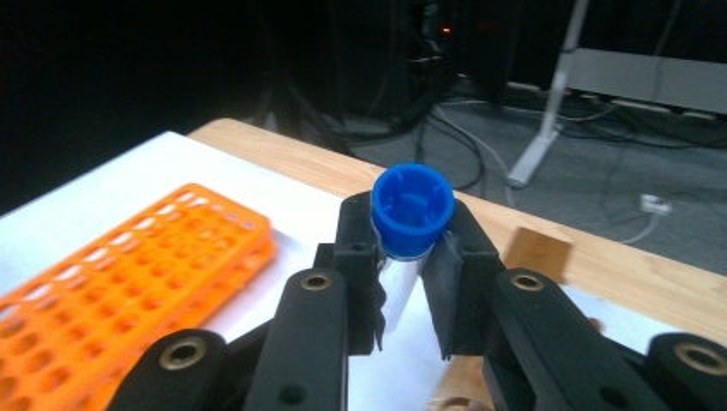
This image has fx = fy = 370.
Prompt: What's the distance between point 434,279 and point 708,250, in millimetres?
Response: about 1478mm

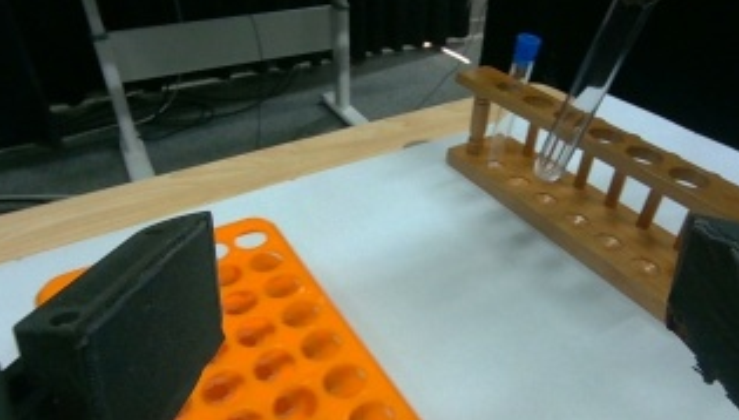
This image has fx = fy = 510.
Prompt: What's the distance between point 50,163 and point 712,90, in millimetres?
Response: about 1848mm

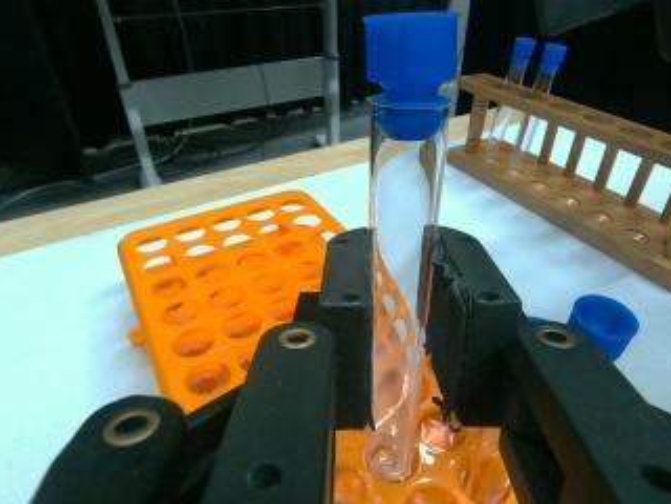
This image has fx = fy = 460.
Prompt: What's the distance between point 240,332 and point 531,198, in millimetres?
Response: about 282mm

